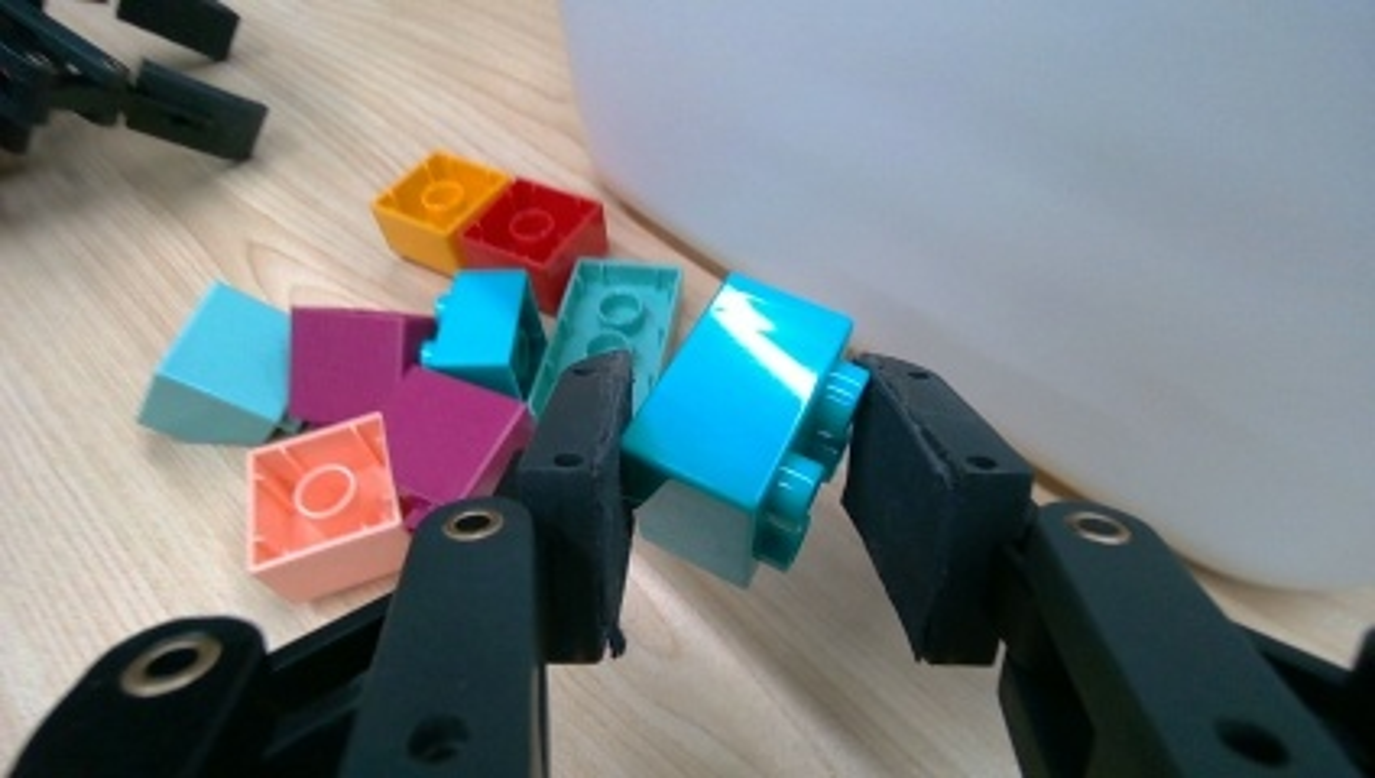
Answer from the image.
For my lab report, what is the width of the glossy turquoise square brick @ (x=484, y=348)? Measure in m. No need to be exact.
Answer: I'd estimate 0.03m.
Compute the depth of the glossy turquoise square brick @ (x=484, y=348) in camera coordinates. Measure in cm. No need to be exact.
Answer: Maybe 17cm.
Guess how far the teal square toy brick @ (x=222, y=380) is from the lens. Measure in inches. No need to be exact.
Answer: I'd estimate 7in.
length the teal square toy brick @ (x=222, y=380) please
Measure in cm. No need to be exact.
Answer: Roughly 4cm.
